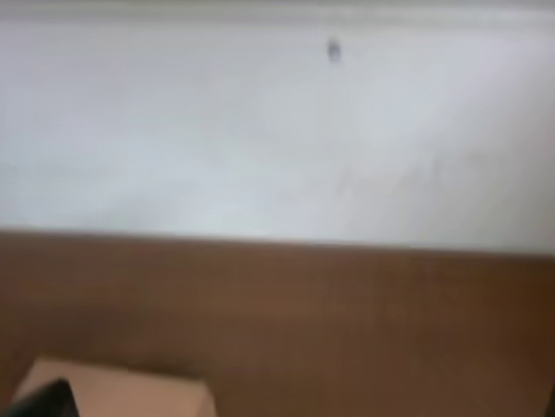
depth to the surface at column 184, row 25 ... 59.1 cm
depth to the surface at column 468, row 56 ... 57.5 cm
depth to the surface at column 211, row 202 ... 78.1 cm
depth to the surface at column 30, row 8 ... 60.0 cm
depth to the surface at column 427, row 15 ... 55.0 cm
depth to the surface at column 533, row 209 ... 72.2 cm
